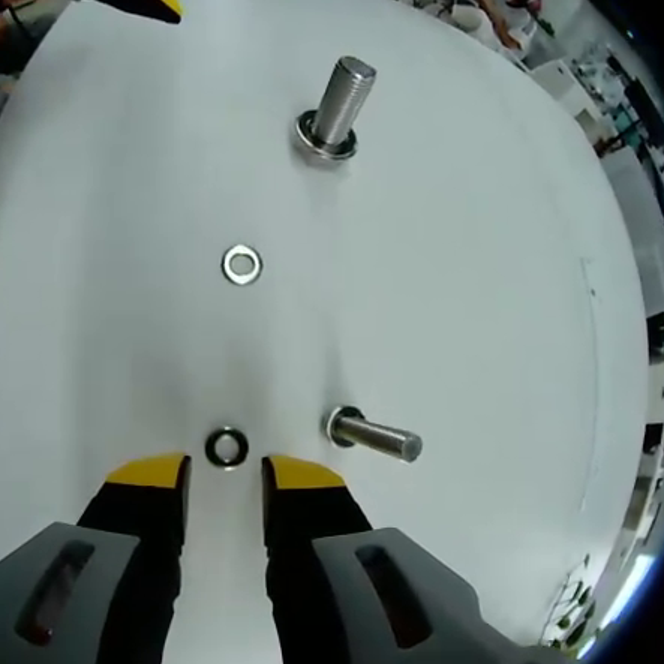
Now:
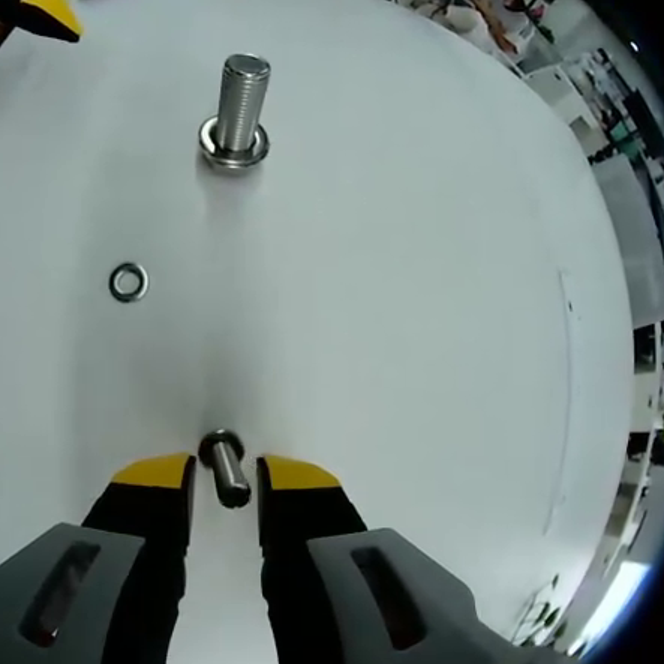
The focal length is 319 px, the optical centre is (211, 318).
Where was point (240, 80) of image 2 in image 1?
[350, 79]
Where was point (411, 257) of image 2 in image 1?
[472, 246]
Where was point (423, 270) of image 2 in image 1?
[482, 259]
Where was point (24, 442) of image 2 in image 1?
[121, 441]
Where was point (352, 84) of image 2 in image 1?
[404, 89]
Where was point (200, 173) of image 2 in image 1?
[294, 163]
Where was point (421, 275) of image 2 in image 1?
[481, 262]
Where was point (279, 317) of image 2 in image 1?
[380, 298]
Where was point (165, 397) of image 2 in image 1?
[284, 380]
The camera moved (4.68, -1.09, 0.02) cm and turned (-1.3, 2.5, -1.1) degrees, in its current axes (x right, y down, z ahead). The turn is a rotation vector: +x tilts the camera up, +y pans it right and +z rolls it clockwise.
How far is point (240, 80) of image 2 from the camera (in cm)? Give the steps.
In image 1: (350, 79)
Lens distortion: too large to triangulate
Depth by eye: about 9.8 cm
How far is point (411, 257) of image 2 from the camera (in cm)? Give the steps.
In image 1: (472, 246)
Lens distortion: too large to triangulate
Depth by eye: about 15.7 cm
